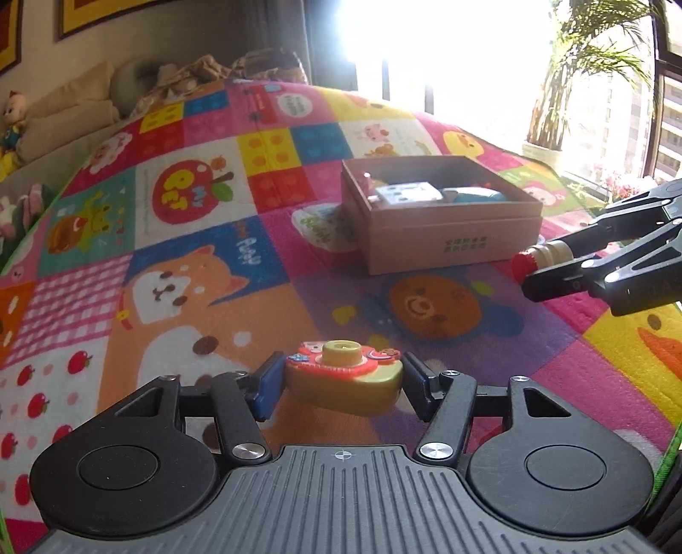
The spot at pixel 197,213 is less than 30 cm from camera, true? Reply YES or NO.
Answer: NO
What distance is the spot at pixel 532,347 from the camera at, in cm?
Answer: 22.3 cm
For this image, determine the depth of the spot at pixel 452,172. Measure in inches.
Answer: 18.4 in
